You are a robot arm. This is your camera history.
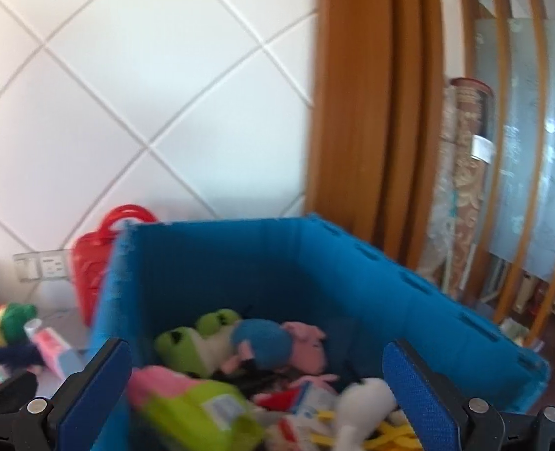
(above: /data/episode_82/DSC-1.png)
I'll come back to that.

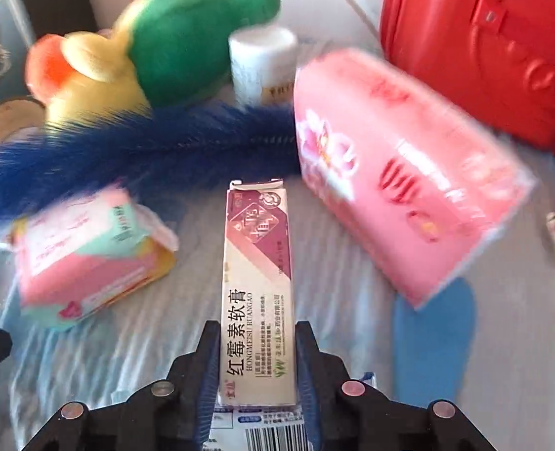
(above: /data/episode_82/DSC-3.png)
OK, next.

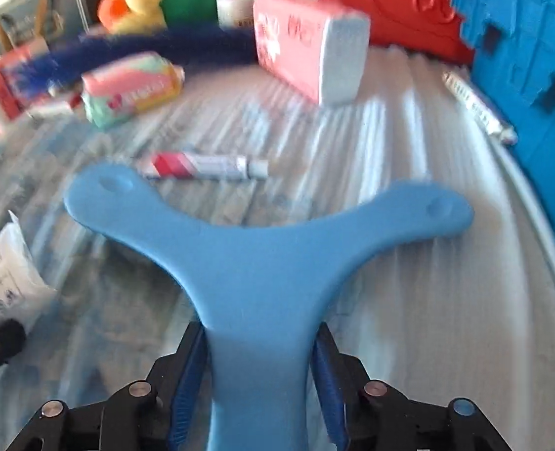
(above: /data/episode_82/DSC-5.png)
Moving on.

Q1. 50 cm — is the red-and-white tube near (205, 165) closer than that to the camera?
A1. yes

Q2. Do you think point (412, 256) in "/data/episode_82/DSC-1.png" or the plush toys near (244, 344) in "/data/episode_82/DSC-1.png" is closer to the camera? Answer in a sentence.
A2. The plush toys near (244, 344) in "/data/episode_82/DSC-1.png" is the nearer one.

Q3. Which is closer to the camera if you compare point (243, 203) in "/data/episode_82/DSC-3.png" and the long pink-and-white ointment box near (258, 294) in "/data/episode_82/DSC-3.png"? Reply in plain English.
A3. The long pink-and-white ointment box near (258, 294) in "/data/episode_82/DSC-3.png", by the look of it.

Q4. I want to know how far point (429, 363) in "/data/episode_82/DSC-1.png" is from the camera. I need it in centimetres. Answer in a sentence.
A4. That's 34 cm.

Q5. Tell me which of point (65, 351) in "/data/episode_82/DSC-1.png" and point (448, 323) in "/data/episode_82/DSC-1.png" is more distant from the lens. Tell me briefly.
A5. Point (65, 351) in "/data/episode_82/DSC-1.png".

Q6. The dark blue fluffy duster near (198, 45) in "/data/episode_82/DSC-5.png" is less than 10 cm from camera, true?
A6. no

